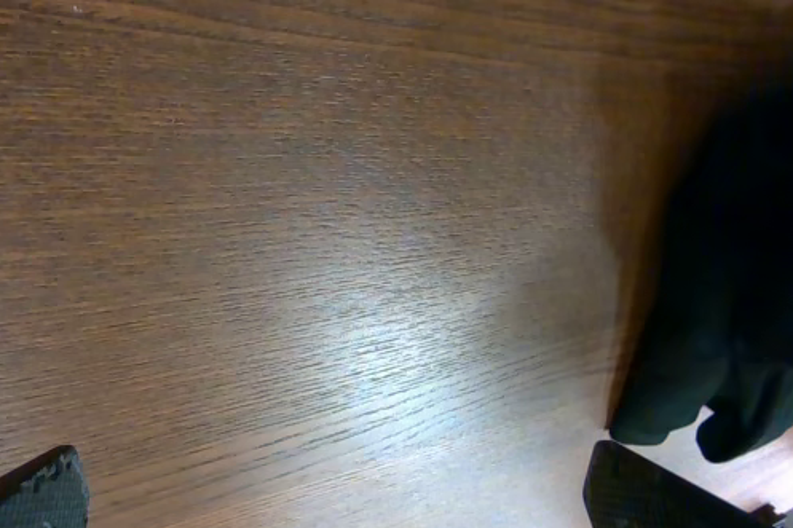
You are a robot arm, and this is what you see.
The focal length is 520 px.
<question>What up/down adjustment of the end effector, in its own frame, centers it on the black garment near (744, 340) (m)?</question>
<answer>down: 0.066 m</answer>
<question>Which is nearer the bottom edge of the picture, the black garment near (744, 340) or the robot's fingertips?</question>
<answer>the robot's fingertips</answer>
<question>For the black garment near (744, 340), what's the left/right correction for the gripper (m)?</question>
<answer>right: 0.206 m</answer>
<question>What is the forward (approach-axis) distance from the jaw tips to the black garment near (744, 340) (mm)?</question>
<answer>around 152 mm</answer>
